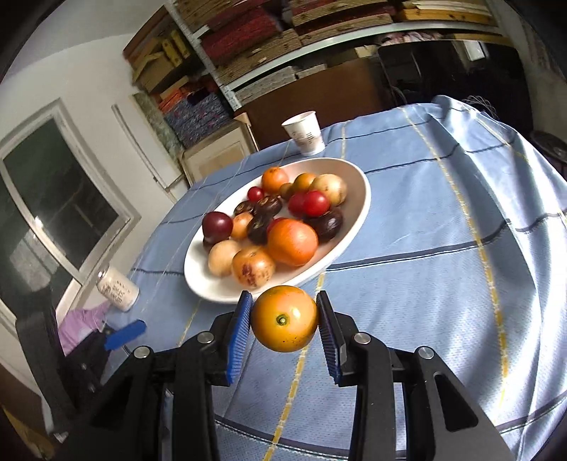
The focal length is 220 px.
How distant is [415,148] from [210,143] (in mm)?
1366

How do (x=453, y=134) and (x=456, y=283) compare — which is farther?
(x=453, y=134)

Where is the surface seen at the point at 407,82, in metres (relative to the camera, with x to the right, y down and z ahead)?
(0.669, -0.871, 0.811)

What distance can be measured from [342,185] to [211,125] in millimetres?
1502

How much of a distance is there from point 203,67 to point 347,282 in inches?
75.55

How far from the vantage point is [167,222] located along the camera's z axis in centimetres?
56.0

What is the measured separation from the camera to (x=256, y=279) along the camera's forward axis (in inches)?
7.74

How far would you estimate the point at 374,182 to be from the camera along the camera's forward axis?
0.273 metres

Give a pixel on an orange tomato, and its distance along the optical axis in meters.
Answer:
(284, 317), 0.100 meters

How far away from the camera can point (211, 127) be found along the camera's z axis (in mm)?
1374

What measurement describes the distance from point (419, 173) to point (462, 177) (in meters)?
0.064

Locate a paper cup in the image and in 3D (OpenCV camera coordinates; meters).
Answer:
[304,134], at (0.038, -0.216, 0.401)

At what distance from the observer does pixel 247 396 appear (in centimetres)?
15.0

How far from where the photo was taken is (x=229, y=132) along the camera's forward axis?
124.4cm

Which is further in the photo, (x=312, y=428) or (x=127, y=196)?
(x=127, y=196)

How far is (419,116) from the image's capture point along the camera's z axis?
0.358m

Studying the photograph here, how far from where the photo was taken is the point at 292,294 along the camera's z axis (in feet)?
0.354

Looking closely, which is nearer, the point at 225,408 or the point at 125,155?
the point at 225,408

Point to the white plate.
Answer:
[349,227]

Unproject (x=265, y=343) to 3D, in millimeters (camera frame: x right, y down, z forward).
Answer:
(-10, 52, 104)
